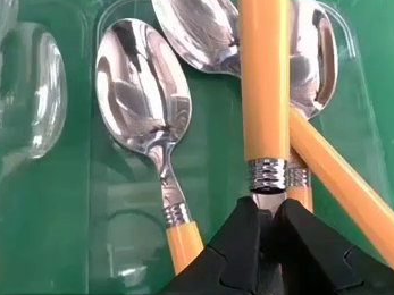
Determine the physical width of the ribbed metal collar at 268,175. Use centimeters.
roughly 1.1cm

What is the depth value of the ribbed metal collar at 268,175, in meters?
The camera is 0.103m from the ribbed metal collar at 268,175.

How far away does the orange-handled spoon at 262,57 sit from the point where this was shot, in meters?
Its depth is about 0.106m.

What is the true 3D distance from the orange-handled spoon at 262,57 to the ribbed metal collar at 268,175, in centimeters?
Best guess: 3.4cm.

